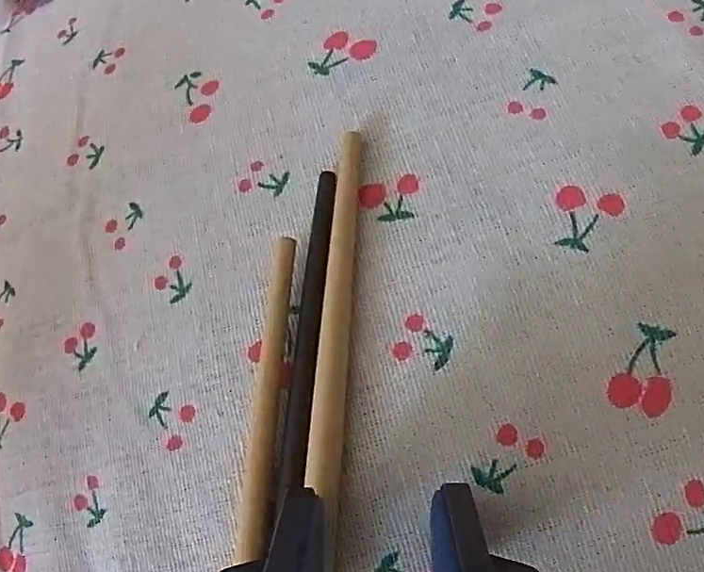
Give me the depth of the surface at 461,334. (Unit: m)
approximately 0.135 metres

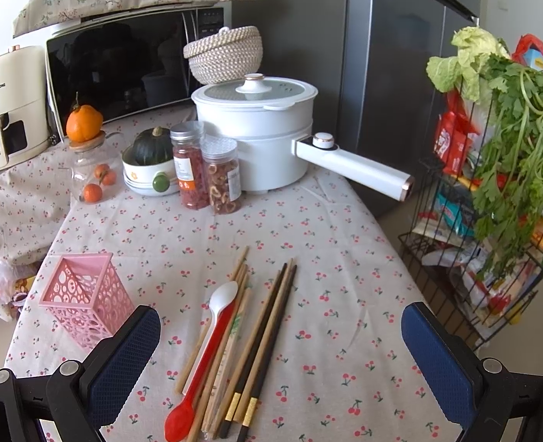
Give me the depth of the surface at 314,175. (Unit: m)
approximately 0.588 metres

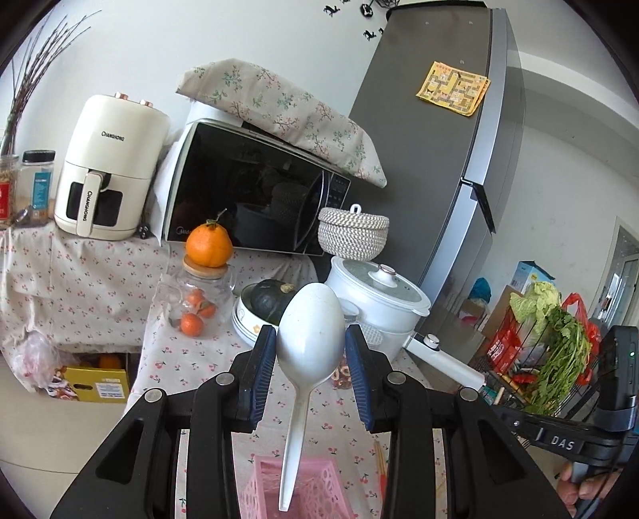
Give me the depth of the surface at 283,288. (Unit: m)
approximately 0.455 metres

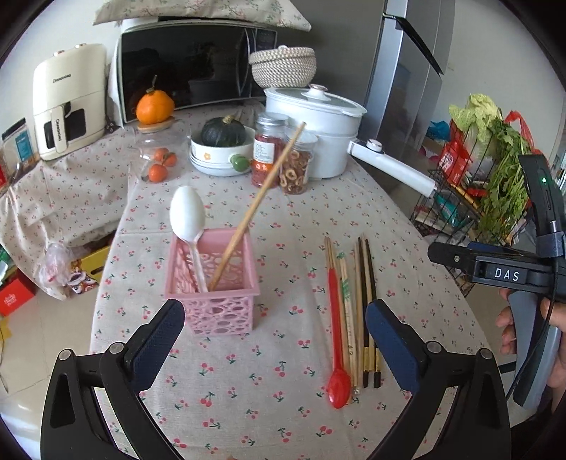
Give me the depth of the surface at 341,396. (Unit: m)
approximately 0.167 metres

